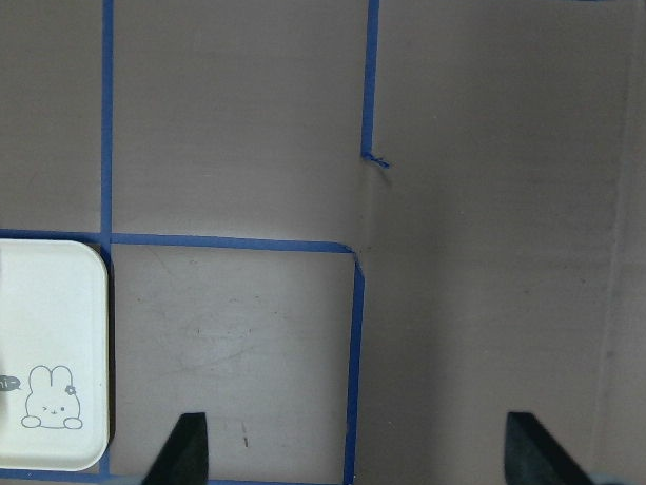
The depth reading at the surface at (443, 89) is 45 cm.
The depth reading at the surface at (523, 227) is 46 cm.
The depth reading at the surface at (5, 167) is 46 cm.
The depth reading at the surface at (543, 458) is 12 cm.
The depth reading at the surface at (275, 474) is 48 cm.
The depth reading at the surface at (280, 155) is 45 cm.
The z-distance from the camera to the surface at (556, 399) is 47 cm.
